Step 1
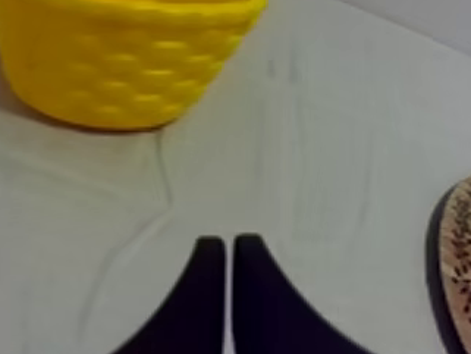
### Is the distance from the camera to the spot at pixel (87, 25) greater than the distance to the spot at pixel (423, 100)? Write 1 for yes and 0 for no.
0

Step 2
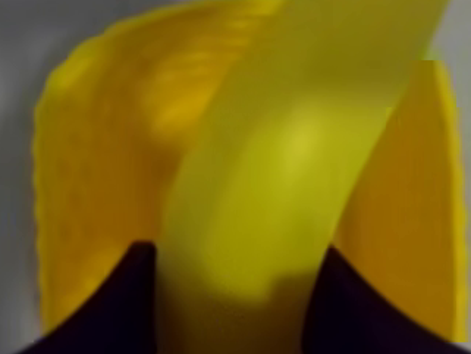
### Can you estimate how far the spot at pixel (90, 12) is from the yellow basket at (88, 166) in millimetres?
About 141 millimeters apart.

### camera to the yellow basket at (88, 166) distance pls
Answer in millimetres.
The depth is 272 millimeters.

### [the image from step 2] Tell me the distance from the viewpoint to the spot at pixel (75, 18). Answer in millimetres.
The camera is 363 millimeters from the spot at pixel (75, 18).

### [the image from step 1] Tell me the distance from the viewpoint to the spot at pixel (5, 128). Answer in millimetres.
Maybe 375 millimeters.

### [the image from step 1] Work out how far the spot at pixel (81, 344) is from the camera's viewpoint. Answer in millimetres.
The spot at pixel (81, 344) sits about 288 millimeters away.

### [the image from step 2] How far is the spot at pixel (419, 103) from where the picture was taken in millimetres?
Approximately 252 millimeters.

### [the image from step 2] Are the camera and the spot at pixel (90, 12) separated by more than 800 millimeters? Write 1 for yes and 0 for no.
0

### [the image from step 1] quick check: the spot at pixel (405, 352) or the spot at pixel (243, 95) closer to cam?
The spot at pixel (405, 352) is the nearer one.

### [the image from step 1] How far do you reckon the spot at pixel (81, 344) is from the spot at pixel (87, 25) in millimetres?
Straight line: 179 millimeters.

